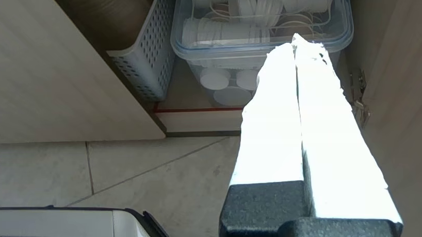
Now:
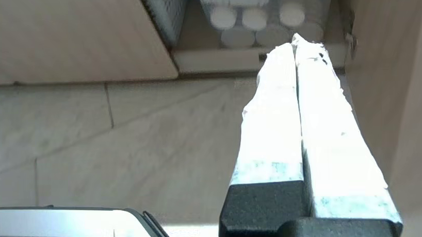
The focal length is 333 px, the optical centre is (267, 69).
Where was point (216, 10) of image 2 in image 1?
[206, 71]
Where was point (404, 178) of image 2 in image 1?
out of view
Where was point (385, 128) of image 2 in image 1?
[404, 234]
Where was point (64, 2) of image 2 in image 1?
[26, 75]
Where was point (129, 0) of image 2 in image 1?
[102, 73]
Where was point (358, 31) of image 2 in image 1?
[370, 103]
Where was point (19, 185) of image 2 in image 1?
out of view
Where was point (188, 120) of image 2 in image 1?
[176, 186]
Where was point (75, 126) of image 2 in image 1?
[51, 191]
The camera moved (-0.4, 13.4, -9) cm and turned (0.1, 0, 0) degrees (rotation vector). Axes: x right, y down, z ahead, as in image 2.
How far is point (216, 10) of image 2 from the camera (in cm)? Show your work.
Match in image 1: (206, 71)
Lens distortion: small
With the camera's turn undone = (206, 71) rotated by (-0.1, 0, 0) degrees = (206, 72)
Parallax in y = 72 - 10 = 62 px
Pixels from centre = 72 - 69 = 3 px
Depth = (focal length * move down - pixels from centre * move ahead) / parallax = (333 * 13.4 - 3 * (-9)) / 62 = (4462.2 - (-27)) / 62 = 4489.2 / 62 = 72.4 cm
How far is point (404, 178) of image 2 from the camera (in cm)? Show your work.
Match in image 1: out of view, so can't triangulate
Depth: about 48.7 cm
